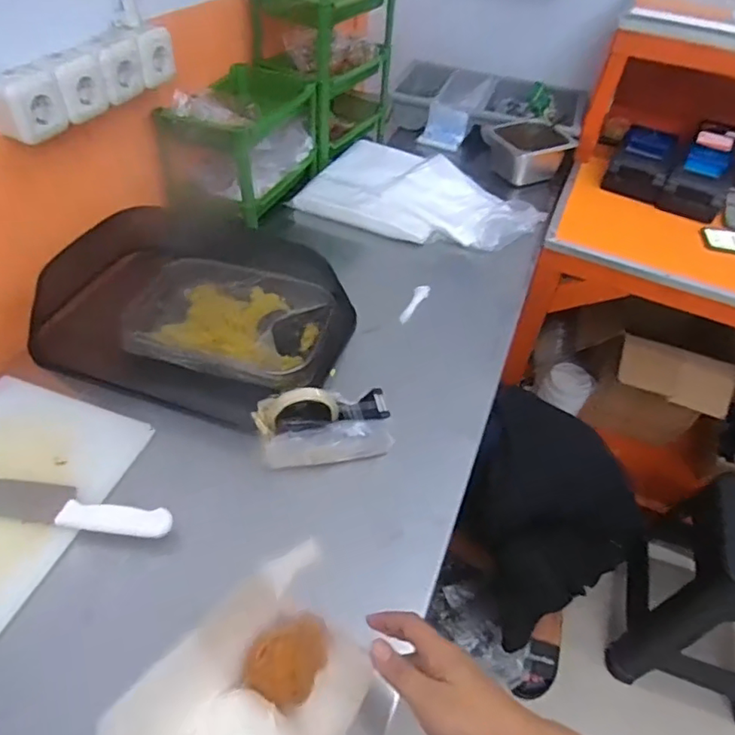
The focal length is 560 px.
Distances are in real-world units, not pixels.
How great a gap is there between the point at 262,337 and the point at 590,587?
1.089 metres

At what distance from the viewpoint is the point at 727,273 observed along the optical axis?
4.162 ft

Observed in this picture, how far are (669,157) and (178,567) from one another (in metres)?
1.338

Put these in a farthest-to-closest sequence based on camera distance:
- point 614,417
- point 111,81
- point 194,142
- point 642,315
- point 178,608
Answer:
point 614,417, point 642,315, point 194,142, point 111,81, point 178,608

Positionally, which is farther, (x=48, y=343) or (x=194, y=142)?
(x=194, y=142)

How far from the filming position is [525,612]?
1.395 metres

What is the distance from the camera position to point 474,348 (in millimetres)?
1262

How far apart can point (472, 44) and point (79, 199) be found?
116.2cm

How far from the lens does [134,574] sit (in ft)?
2.226

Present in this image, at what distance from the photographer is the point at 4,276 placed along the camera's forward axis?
915 mm

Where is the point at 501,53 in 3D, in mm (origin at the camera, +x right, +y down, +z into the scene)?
(369, -864, 1535)

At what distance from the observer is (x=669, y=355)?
141.9cm

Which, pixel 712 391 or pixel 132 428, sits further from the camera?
pixel 712 391

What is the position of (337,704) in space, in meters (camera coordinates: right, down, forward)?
(-0.029, 0.333, 0.552)

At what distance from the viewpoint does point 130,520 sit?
2.173 ft

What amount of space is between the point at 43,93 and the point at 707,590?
64.70 inches

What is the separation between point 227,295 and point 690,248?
108.9 cm

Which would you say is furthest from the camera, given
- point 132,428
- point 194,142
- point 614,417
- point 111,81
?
point 614,417

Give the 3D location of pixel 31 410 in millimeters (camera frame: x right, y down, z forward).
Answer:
(-467, 60, 776)

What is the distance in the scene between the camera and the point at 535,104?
1.390 metres

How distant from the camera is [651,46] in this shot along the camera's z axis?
54.65 inches

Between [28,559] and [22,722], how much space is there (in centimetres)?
16.3

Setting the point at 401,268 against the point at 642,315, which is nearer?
the point at 401,268
